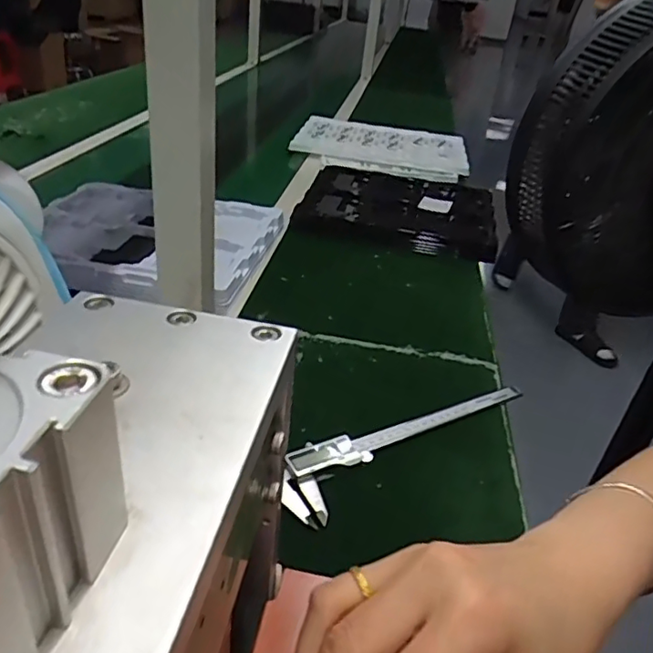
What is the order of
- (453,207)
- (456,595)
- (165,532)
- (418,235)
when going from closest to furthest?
(165,532), (456,595), (418,235), (453,207)

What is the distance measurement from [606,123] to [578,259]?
0.135 metres

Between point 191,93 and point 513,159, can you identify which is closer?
point 191,93

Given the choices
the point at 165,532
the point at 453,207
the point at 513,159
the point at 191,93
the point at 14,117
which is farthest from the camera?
the point at 14,117

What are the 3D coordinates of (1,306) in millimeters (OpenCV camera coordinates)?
(-199, -12, 355)

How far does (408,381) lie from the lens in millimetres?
604

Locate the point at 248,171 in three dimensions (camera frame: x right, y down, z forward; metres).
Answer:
(-0.254, -0.503, 1.885)

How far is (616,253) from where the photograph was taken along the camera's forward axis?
57.9 cm

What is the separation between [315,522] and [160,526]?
32.1 centimetres

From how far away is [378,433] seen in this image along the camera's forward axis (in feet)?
1.674

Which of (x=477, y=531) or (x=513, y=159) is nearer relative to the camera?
(x=477, y=531)

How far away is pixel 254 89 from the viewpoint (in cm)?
225.0

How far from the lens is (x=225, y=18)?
249.9 centimetres

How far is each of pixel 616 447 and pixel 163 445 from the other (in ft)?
2.277

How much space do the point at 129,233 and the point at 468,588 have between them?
667mm

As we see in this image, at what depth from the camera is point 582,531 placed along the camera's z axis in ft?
0.871

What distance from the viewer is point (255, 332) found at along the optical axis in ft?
0.647

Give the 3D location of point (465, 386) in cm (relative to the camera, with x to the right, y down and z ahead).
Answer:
(14.6, 6.3, 60.9)

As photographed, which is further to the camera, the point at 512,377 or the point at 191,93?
the point at 512,377

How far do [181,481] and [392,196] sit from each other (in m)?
0.921

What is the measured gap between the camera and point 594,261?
1.955 feet

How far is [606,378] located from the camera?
203.9 centimetres

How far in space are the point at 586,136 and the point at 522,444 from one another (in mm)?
1900
